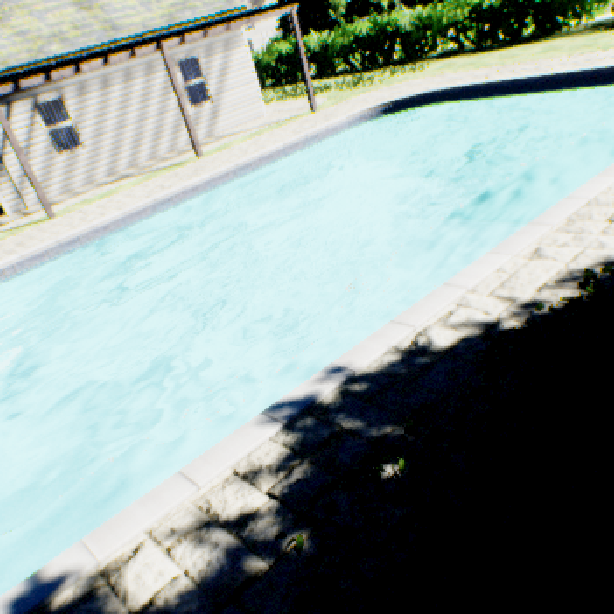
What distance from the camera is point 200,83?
21.5 metres

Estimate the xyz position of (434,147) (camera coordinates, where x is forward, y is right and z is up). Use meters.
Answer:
(18.43, 4.01, 4.82)

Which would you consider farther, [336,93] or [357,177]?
[336,93]

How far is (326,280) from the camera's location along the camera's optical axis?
14.0 metres

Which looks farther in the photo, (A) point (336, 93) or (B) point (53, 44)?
(A) point (336, 93)

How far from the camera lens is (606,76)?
14216mm

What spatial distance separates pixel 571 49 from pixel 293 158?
30.0 feet

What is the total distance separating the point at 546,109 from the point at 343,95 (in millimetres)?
8929

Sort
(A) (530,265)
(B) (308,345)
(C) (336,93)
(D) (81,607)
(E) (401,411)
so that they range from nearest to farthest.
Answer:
1. (D) (81,607)
2. (E) (401,411)
3. (A) (530,265)
4. (B) (308,345)
5. (C) (336,93)

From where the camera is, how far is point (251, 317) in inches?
506

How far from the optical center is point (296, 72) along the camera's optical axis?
3321cm

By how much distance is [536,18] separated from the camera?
73.4 ft

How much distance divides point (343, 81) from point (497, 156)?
11.2 m

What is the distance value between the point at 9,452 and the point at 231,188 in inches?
344

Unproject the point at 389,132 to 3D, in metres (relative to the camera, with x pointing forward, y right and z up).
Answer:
(18.39, 2.57, 5.26)

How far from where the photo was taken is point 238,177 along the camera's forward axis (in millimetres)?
15581

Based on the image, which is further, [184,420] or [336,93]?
[336,93]

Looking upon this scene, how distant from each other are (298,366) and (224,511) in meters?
6.53

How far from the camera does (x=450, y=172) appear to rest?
18.5m

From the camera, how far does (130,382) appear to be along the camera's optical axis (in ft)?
36.4

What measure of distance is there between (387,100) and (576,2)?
28.3 feet

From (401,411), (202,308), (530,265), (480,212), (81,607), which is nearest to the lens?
(81,607)

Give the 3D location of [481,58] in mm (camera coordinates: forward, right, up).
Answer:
(21652, 6295, 8679)
